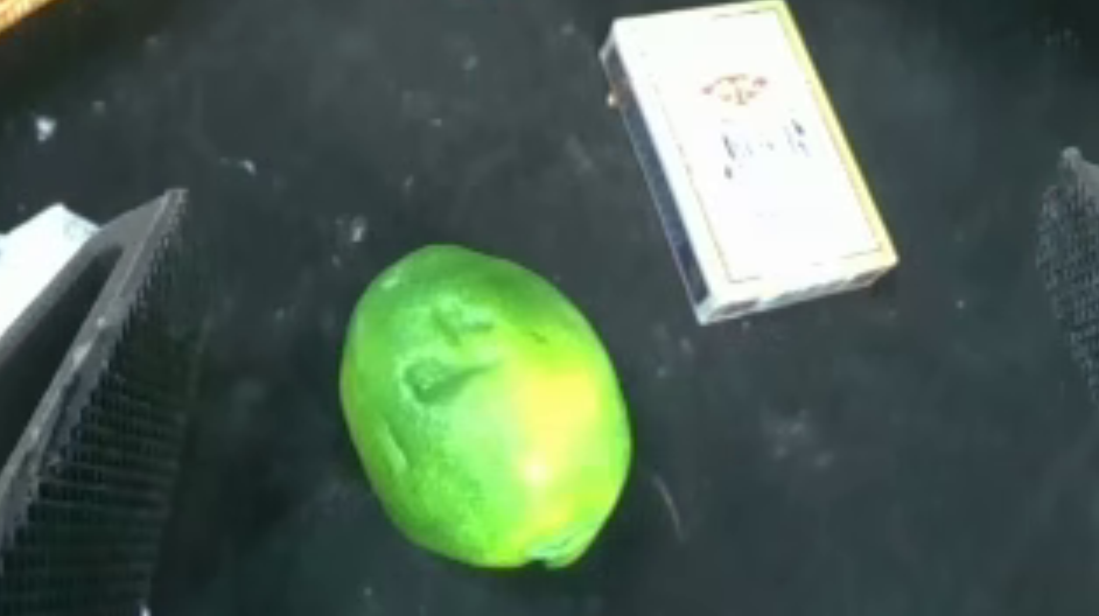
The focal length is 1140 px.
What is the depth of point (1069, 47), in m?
0.42
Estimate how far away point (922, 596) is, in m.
0.32
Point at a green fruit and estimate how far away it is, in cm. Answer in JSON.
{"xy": [488, 418], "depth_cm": 24.8}
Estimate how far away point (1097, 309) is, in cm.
11.0
